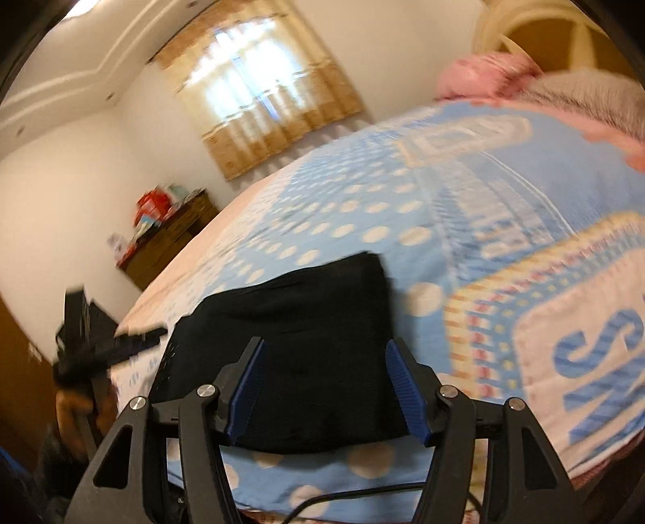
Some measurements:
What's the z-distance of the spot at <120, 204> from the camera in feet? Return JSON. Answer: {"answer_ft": 6}
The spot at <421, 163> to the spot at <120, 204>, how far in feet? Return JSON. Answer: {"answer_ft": 9}
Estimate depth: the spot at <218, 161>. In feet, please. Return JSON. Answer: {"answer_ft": 7}
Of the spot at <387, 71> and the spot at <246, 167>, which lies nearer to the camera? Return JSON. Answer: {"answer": "spot at <387, 71>"}
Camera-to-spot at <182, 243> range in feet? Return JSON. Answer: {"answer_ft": 7}
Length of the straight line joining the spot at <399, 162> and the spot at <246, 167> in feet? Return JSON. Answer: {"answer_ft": 7}
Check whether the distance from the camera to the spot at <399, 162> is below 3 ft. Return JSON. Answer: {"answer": true}
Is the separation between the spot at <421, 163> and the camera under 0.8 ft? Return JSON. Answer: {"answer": false}
